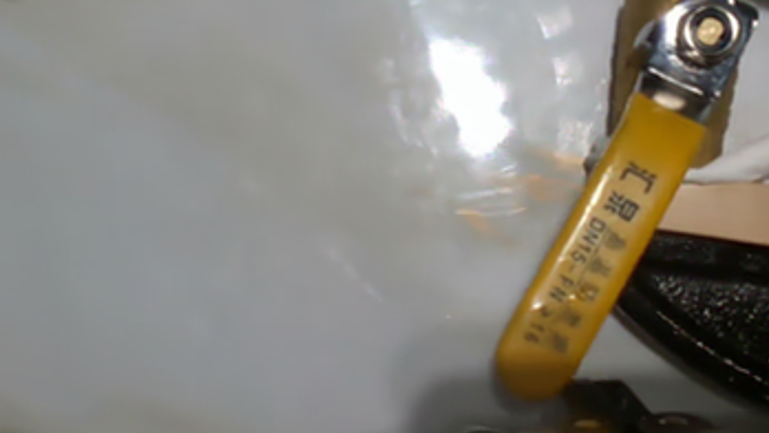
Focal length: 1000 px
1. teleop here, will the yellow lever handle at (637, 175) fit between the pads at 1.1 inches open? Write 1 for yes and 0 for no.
1
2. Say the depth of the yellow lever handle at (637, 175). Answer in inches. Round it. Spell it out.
nine inches
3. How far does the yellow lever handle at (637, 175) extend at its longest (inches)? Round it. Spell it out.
three inches
